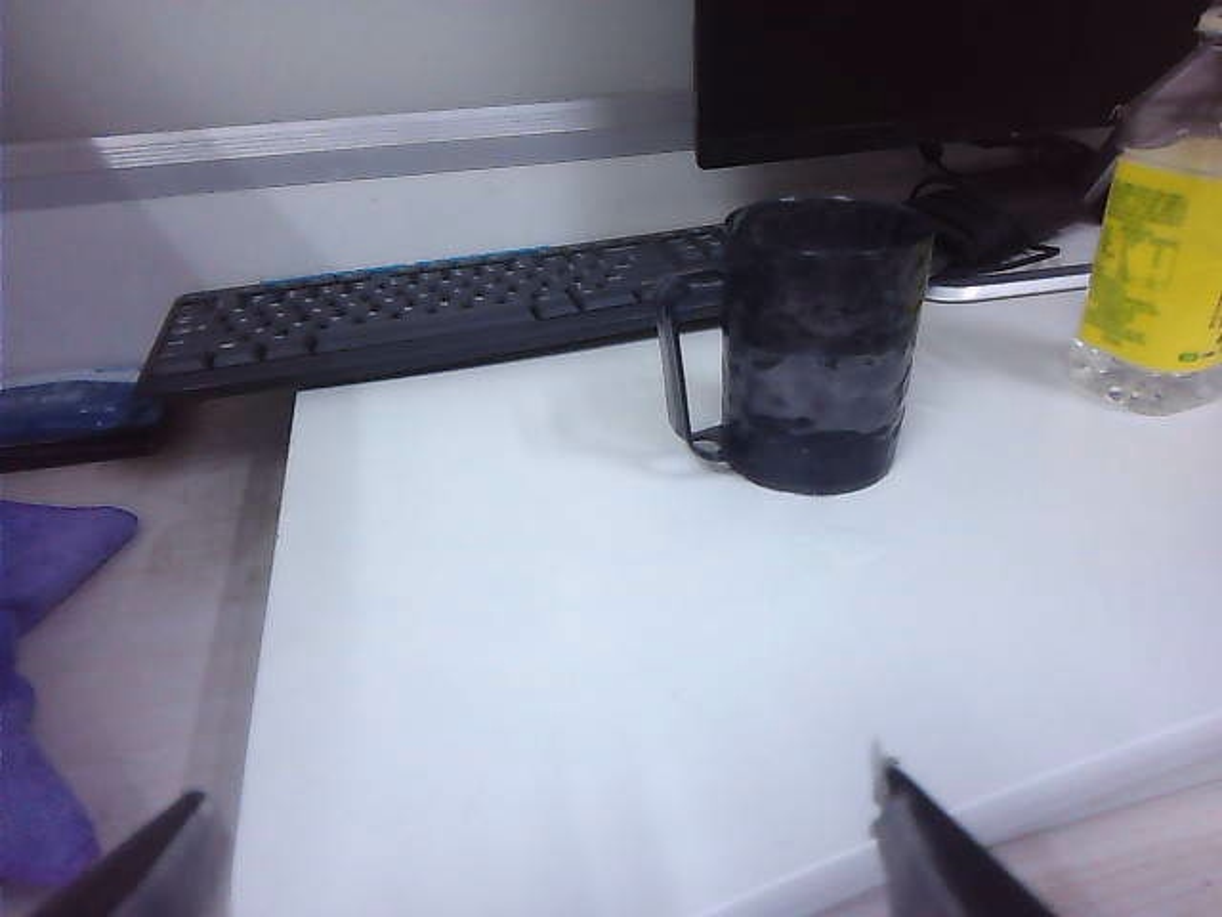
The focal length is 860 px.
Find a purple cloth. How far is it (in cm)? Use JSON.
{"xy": [42, 558], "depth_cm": 38.9}
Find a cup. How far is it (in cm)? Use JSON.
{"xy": [825, 344], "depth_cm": 31.2}
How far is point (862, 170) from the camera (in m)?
0.620
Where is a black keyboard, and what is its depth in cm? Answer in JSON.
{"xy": [442, 308], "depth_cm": 47.6}
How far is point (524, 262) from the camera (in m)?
0.537
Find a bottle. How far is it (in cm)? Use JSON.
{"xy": [1156, 251], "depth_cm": 36.3}
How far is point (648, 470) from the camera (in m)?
0.365
